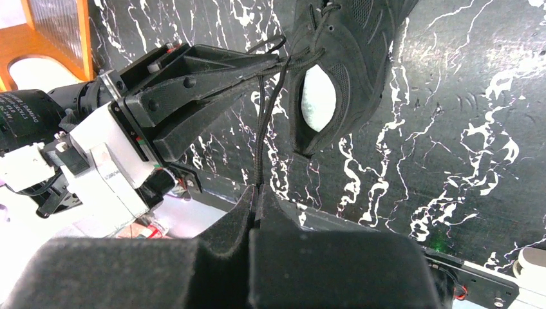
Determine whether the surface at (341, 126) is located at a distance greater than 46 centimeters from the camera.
no
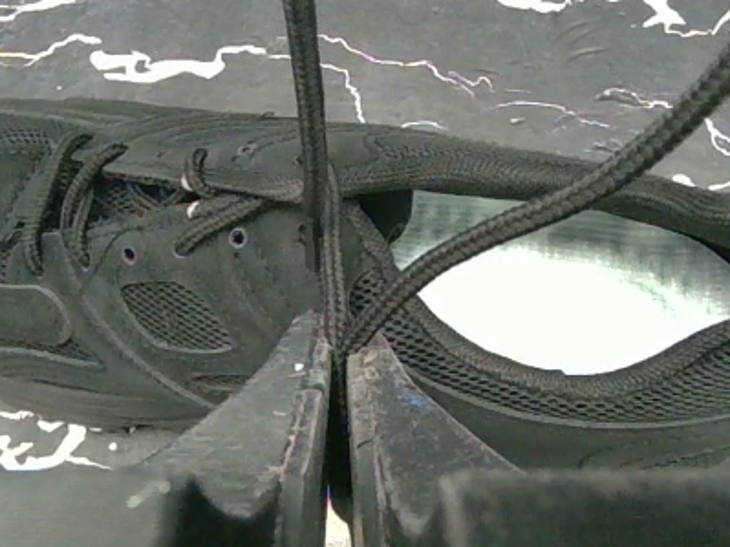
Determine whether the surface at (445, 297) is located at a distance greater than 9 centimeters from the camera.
yes
